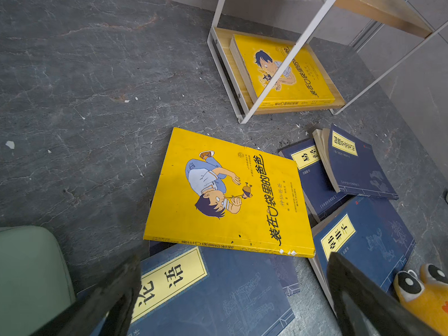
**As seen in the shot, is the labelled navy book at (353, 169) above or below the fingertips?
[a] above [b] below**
[a]

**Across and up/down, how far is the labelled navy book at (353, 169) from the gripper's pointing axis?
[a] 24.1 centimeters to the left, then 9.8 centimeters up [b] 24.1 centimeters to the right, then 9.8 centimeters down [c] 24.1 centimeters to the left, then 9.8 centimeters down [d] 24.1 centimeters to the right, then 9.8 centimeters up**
[b]

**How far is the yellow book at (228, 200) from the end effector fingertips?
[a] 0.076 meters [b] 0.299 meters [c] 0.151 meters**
[c]

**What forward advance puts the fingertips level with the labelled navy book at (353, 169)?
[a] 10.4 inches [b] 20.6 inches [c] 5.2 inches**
[a]

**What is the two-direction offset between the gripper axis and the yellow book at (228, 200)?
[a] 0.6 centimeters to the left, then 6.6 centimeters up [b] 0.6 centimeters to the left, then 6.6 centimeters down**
[b]

